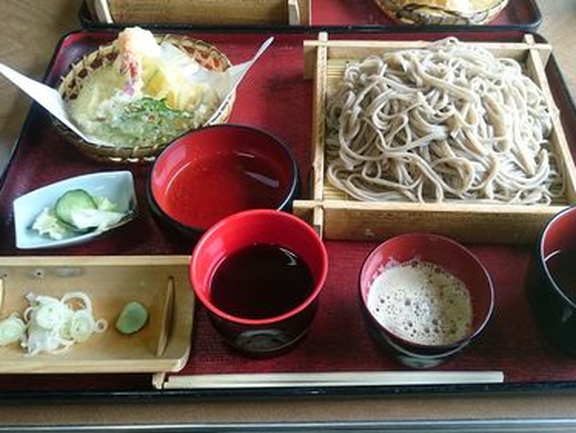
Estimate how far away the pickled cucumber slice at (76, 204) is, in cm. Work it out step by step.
Edges: (58, 217), (89, 193)
True size ~ 2.9 cm
Size in pixels = sqrt((89 - 58)**2 + (217 - 193)**2) = 39 px
Focal length ~ 530 px
Depth = focal length * true size / size in pixels = 530 * 2.9 / 39 = 39.4 cm
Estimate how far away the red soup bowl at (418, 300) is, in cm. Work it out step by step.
Edges: (359, 299), (494, 299)
True size ~ 8.9 cm
Size in pixels = 494 - 359 = 135 px
Depth = focal length * true size / size in pixels = 530 * 8.9 / 135 = 34.9 cm
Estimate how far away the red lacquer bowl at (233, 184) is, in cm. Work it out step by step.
Edges: (148, 181), (299, 181)
True size ~ 11.8 cm
Size in pixels = 299 - 148 = 151 px
Depth = focal length * true size / size in pixels = 530 * 11.8 / 151 = 41.4 cm
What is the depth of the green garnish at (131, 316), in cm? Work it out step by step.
Edges: (117, 319), (148, 319)
True size ~ 2.1 cm
Size in pixels = 148 - 117 = 31 px
Depth = focal length * true size / size in pixels = 530 * 2.1 / 31 = 35.9 cm
